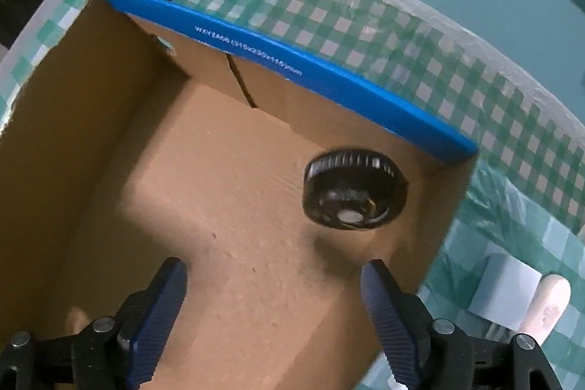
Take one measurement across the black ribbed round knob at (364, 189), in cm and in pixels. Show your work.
Real size ≈ 6.1 cm
Edge pixels: (303, 189), (406, 189)
Size in pixels = 406 - 303 = 103 px
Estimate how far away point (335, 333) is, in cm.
16.0
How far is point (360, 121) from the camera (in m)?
0.140
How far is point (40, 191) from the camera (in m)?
0.180
